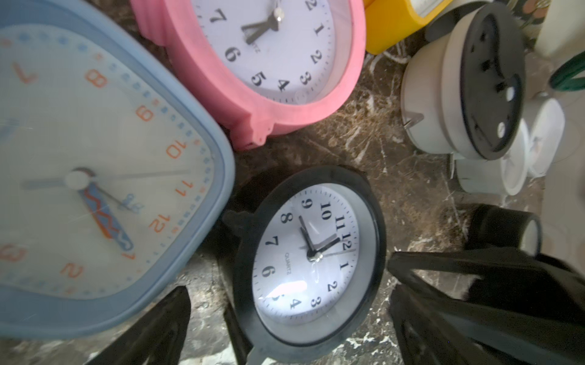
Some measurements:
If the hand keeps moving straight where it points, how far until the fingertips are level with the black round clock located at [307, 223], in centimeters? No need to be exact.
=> About 4 centimeters, forward only.
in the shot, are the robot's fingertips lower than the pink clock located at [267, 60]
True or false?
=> True.
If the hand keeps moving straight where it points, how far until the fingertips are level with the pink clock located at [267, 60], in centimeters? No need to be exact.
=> About 6 centimeters, forward only.
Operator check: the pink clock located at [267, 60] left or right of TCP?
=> From what I can see, left.
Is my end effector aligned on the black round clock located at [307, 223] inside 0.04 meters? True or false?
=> true
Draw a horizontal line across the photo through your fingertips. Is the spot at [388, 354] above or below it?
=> The spot at [388, 354] appears below the fingertips in the photo.
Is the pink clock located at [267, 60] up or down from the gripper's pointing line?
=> It's up.
